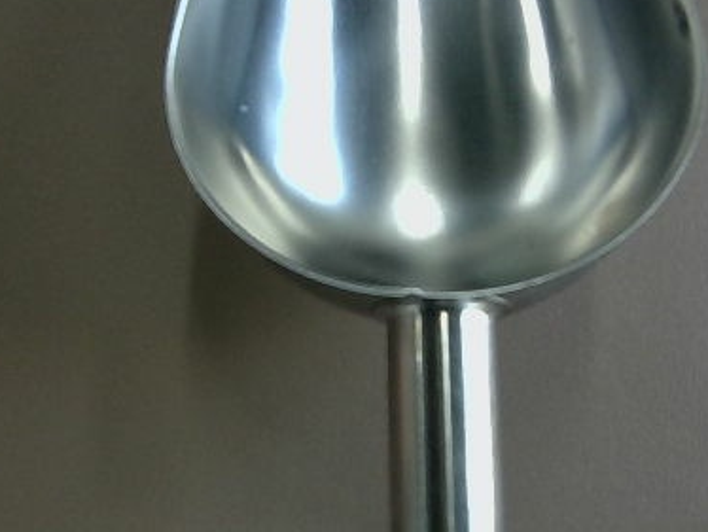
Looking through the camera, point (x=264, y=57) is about 16.8 cm away.
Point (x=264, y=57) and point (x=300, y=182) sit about 2.6 cm from each other.
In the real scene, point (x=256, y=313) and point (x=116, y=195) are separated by 4.6 cm, point to point.
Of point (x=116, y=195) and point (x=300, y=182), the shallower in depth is point (x=300, y=182).
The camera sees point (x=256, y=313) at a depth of 21.4 cm.
